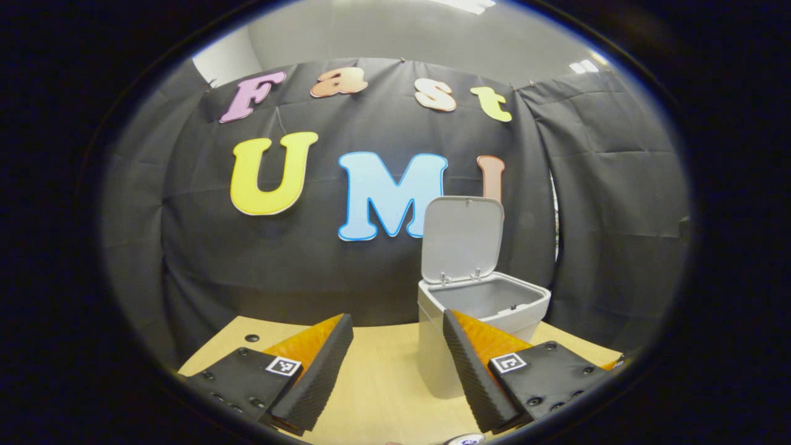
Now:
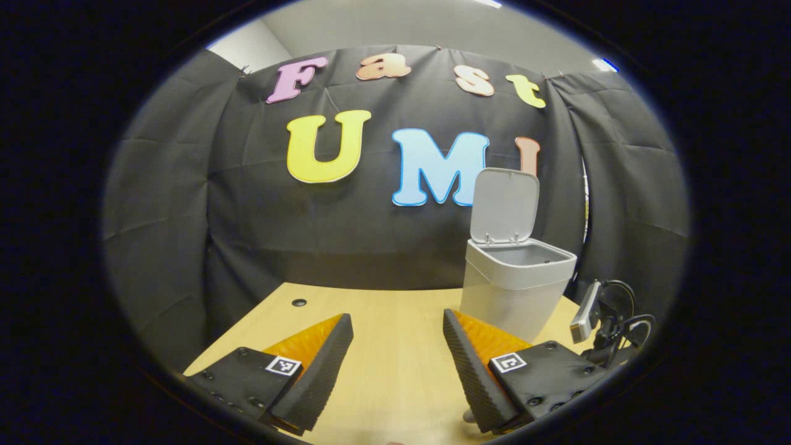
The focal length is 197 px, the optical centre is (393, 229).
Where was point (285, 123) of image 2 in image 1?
[232, 147]
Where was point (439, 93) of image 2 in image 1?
[395, 110]
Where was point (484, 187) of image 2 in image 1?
[437, 219]
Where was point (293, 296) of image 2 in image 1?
[246, 331]
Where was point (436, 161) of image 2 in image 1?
[387, 188]
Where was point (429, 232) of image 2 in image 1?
[381, 266]
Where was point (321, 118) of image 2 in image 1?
[267, 142]
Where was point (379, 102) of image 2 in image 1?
[329, 122]
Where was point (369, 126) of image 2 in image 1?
[315, 150]
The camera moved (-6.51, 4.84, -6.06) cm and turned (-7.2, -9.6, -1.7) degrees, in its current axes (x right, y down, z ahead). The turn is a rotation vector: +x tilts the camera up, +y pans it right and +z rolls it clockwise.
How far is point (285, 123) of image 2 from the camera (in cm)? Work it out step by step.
Same point in image 1: (232, 147)
Lens distortion: too large to triangulate
Depth ≈ 58.6 cm
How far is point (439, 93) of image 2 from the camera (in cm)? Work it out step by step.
Same point in image 1: (395, 110)
Lens distortion: too large to triangulate
Depth ≈ 59.8 cm
